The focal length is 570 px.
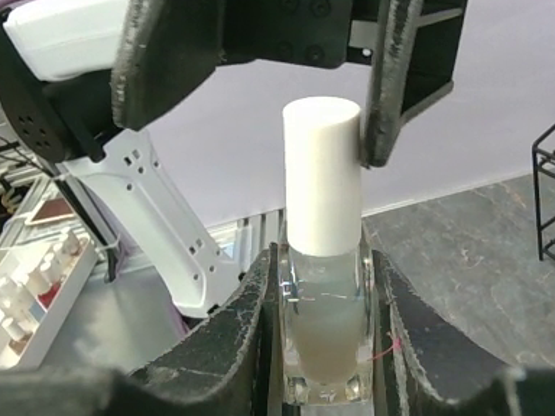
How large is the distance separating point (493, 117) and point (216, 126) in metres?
0.412

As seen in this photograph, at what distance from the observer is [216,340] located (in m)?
0.091

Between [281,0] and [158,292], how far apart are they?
745 mm

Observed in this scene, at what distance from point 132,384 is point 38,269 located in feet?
3.045

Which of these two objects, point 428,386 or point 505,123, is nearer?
point 428,386

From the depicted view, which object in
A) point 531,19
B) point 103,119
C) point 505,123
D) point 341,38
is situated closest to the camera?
point 341,38

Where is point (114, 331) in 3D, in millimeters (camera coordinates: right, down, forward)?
(-228, 174, 834)

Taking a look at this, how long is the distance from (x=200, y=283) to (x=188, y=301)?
2.4 cm

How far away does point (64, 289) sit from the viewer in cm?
89.1

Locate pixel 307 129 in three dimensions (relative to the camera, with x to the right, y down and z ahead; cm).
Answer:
(0.6, -1.5, 10.7)

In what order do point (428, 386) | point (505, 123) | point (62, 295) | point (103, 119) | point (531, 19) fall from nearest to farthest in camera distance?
point (428, 386) → point (103, 119) → point (531, 19) → point (505, 123) → point (62, 295)

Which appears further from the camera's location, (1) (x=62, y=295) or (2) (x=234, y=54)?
(1) (x=62, y=295)

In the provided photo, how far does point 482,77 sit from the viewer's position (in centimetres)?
77.5

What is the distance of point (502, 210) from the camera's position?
0.758 m

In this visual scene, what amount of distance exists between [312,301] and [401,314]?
0.078 feet

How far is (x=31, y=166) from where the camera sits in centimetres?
135.9

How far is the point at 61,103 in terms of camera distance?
17.71 inches

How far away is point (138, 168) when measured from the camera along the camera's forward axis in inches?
20.03

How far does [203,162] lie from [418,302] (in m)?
0.782

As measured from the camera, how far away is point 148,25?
116mm

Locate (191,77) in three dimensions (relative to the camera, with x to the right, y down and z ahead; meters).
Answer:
(-0.022, -0.034, 0.148)

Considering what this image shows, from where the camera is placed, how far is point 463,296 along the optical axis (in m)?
0.666
